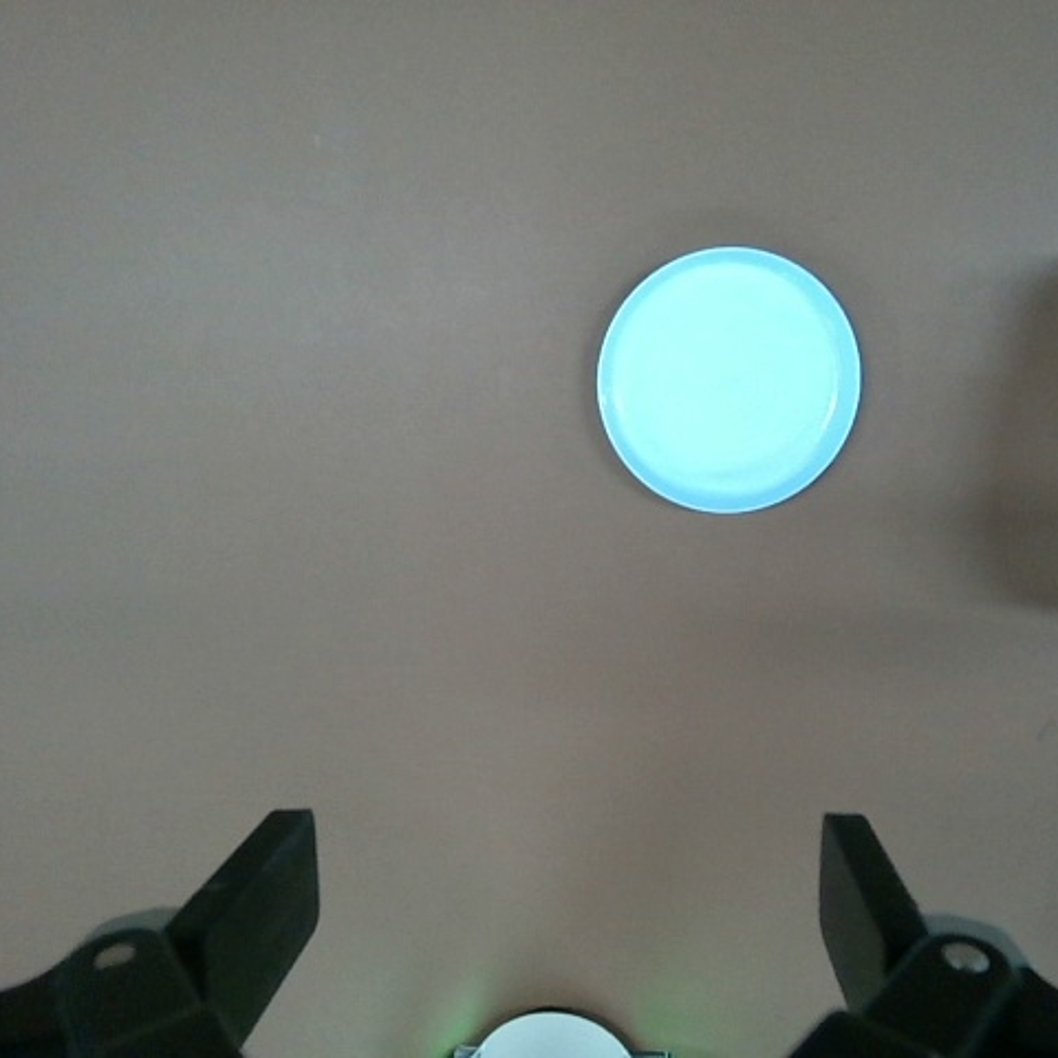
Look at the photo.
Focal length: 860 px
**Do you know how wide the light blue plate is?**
around 186 mm

